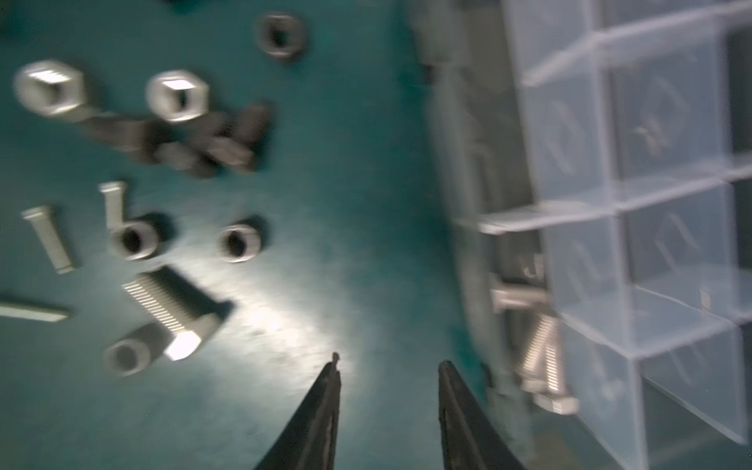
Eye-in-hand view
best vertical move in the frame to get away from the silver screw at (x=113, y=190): down
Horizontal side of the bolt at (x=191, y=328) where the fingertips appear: right
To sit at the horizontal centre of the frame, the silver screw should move right.
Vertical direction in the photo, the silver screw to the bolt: down.
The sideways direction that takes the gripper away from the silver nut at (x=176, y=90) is right.
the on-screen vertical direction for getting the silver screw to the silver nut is up
